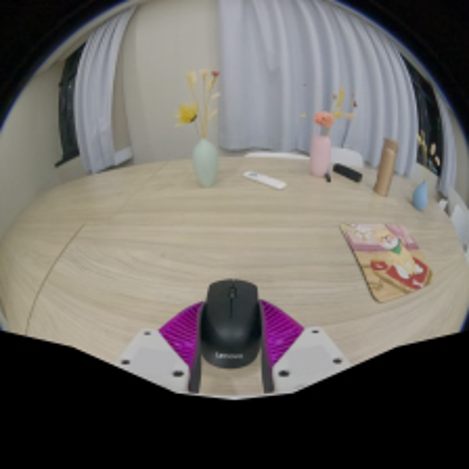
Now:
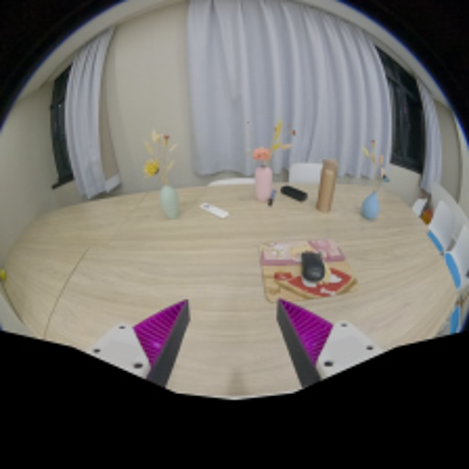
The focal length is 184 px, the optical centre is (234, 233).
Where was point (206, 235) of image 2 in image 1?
[263, 208]
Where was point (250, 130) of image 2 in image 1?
[289, 105]
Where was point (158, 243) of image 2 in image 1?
[190, 217]
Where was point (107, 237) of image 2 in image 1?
[112, 210]
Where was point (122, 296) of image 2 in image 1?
[132, 301]
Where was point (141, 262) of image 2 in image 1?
[165, 243]
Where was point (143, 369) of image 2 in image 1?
on the gripper
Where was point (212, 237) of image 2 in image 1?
[273, 211]
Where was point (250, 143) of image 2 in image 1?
[288, 118]
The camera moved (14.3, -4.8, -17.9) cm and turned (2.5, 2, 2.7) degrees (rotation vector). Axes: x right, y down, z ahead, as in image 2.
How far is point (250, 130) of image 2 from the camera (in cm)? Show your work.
In image 1: (289, 105)
Lens distortion: too large to triangulate
Estimated depth: about 101.4 cm
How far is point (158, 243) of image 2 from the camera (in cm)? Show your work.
In image 1: (190, 217)
Lens distortion: too large to triangulate
Estimated depth: about 57.1 cm
